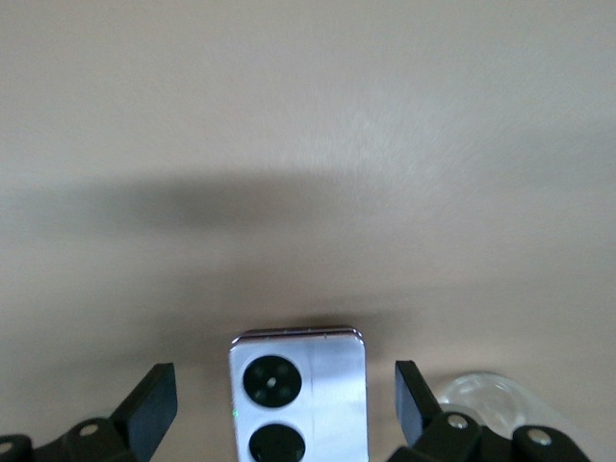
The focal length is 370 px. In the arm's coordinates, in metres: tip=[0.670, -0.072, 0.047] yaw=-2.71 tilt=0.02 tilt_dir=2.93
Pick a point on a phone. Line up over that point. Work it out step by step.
Phone: at (298, 379)
Spot straight below the gripper: (289, 331)
Error right in the image ≈ 0.005 m
Error up in the image ≈ -0.025 m
Image right, in the arm's axes = (cos(yaw), sin(yaw)) = (cos(-2.71), sin(-2.71)) = (-0.908, -0.418)
Image up, in the arm's axes = (-sin(yaw), cos(yaw)) = (0.418, -0.908)
Move = error right · image right + error up · image up = 0.005 · (-0.908, -0.418) + (-0.025) · (0.418, -0.908) = (-0.015, 0.021) m
Goal = tip + move = (0.670, -0.072) + (-0.015, 0.021) = (0.655, -0.051) m
Distance to move = √((-0.015)² + 0.021²) = 0.026 m
Lined up before moving (within 0.02 m)? 0.026 ≥ 0.02, so no
